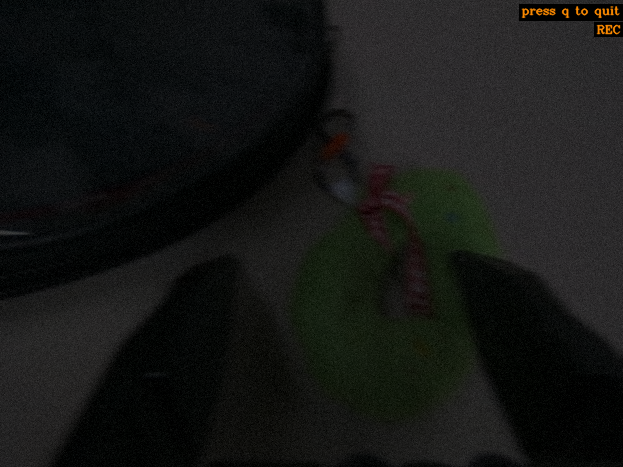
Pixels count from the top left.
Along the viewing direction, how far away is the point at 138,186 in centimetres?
10.1 cm
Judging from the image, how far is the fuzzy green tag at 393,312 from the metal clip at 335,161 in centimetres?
5.0 cm
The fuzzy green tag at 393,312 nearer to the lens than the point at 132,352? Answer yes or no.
no
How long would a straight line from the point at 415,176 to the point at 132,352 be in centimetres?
8.9 cm
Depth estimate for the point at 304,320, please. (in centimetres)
9.5 cm
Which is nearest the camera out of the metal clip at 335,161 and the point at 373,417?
the point at 373,417
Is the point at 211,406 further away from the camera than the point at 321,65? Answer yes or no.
no
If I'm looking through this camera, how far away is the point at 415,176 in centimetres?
11.6 cm
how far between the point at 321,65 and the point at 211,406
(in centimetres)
10.3 cm
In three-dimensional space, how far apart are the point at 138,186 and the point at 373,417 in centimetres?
8.7 cm
